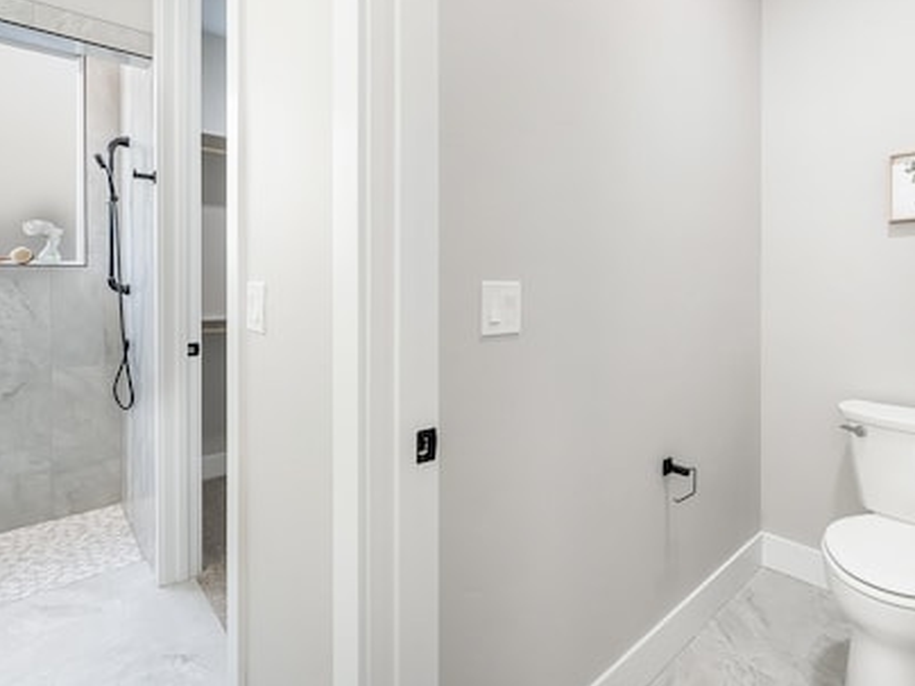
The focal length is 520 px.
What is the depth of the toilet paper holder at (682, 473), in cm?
158.1
